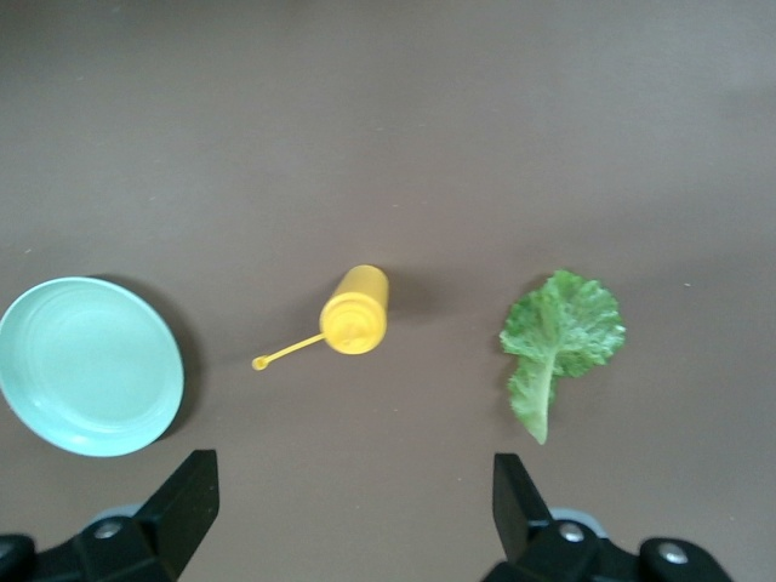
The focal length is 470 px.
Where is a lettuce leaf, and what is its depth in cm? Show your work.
Pixel: (564, 330)
Opposite edges: (510, 396), (600, 284)
Apparent size = √((600 − 510)² + (396 − 284)²) = 144 px
Real size ≈ 14.4 cm
Depth = focal length × real size ÷ apparent size = 470 × 14.4 ÷ 144 = 47.0 cm
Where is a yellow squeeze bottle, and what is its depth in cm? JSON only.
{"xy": [354, 320], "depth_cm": 33.5}
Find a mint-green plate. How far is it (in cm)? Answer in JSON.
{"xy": [90, 358], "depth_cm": 50.4}
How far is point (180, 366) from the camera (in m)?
0.486
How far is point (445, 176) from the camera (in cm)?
45.7
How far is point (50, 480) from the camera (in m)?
0.547
